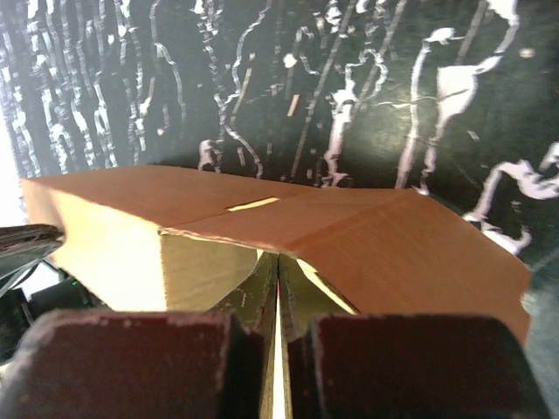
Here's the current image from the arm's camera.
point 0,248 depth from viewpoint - 17cm.
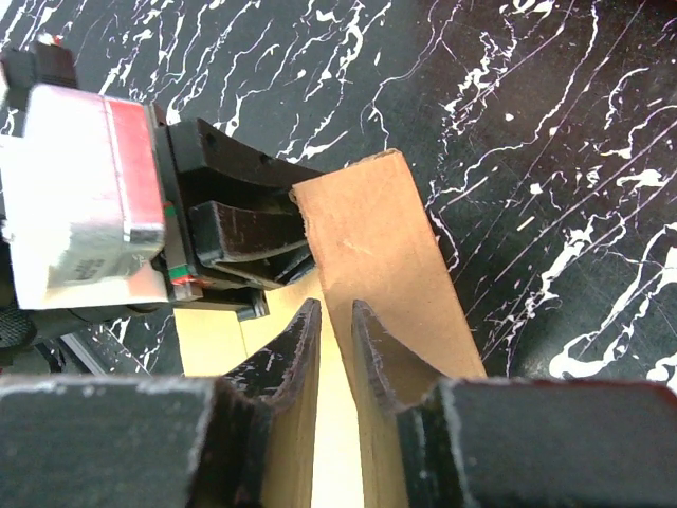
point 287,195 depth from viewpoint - 20cm.
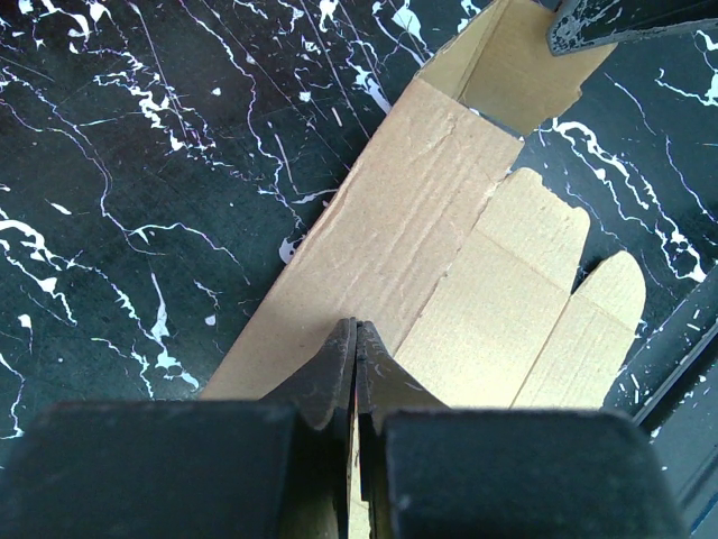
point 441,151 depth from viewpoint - 16cm.
